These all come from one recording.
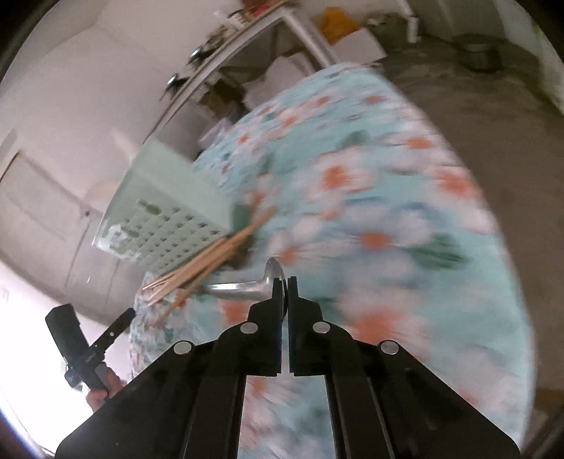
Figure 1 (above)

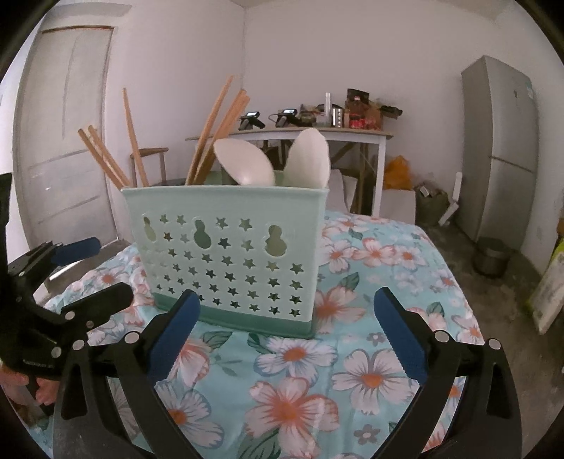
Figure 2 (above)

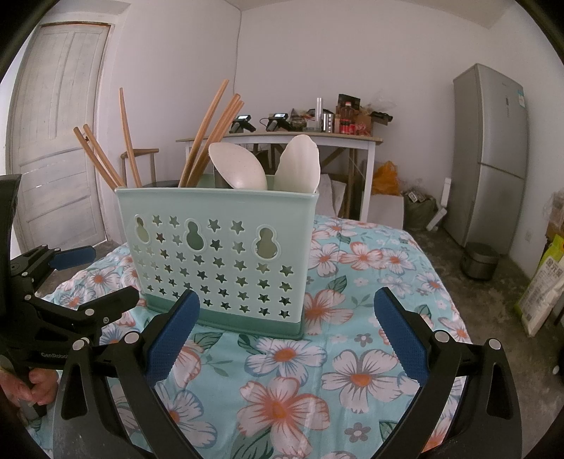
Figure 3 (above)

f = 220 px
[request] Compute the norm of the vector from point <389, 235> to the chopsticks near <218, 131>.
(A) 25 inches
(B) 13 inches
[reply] B
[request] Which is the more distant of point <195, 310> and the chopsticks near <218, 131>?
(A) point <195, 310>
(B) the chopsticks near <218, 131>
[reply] B
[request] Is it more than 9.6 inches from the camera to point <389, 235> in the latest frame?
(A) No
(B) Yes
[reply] B
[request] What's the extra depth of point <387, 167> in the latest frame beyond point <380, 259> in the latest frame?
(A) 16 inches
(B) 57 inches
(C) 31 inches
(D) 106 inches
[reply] B
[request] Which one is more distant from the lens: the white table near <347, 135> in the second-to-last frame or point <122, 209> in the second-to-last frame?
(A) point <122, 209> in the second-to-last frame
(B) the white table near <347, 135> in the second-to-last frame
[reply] A
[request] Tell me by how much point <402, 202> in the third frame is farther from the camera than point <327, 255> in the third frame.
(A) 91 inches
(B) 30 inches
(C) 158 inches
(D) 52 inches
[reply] D
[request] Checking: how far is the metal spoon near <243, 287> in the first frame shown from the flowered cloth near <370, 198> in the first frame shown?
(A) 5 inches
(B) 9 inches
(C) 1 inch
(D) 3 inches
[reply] A
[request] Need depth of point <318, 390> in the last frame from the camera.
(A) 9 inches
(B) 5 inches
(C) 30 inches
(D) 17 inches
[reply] B
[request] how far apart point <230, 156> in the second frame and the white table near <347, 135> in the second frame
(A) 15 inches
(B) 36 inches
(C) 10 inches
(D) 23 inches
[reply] B
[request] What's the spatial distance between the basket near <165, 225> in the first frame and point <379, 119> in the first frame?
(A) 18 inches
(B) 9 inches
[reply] B
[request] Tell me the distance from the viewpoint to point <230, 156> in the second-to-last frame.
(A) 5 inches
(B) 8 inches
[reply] A
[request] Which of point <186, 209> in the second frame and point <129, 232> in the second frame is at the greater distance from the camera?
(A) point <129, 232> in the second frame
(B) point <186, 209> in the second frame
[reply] A
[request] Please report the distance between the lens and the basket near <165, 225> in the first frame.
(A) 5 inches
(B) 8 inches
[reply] B
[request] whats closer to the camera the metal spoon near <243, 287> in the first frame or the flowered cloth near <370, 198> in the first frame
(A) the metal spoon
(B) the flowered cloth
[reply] B
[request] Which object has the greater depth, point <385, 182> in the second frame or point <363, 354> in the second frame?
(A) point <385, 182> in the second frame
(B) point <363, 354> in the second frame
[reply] A
